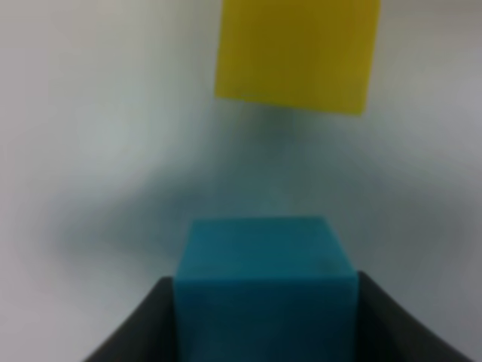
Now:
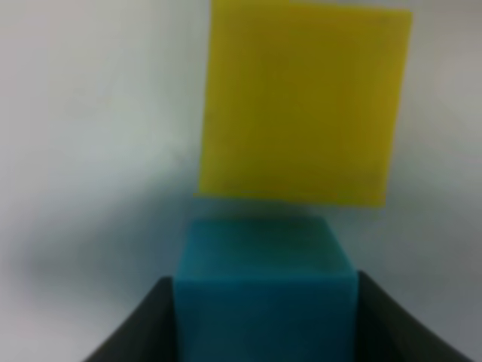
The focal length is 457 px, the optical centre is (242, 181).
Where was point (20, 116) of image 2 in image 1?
[57, 50]
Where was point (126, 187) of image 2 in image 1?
[145, 117]
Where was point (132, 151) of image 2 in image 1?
[151, 86]
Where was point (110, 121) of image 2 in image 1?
[133, 58]
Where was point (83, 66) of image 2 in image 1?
[114, 10]
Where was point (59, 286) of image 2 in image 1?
[81, 203]
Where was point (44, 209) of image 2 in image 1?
[72, 133]
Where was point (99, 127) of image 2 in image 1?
[123, 64]
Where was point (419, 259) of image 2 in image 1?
[390, 192]
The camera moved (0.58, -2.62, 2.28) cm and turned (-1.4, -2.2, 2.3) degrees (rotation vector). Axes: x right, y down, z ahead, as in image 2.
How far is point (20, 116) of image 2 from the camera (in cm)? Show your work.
Match in image 1: (57, 50)
Lens distortion: small
Corrected for the turn = (57, 50) rotated by (1.4, 2.2, -2.3) degrees = (71, 47)
Shift in y = 47 − 116 = -69 px
Pixels from centre = 47 − 181 = -134 px
Depth = (focal length × move down − pixels from centre × move ahead) / shift = (457 × (-2.62) − (-134) × 2.28) / (-69) = (-1197.34 − (-305.52)) / (-69) = -891.82 / (-69) = 12.9 cm
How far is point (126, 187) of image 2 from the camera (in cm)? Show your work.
Match in image 1: (145, 117)
Lens distortion: small
Corrected for the turn = (145, 117) rotated by (1.4, 2.2, -2.3) degrees = (160, 110)
Shift in y = 110 − 187 = -77 px
Pixels from centre = 110 − 181 = -71 px
Depth = (focal length × move down − pixels from centre × move ahead) / shift = (457 × (-2.62) − (-71) × 2.28) / (-77) = (-1197.34 − (-161.88)) / (-77) = -1035.46 / (-77) = 13.4 cm
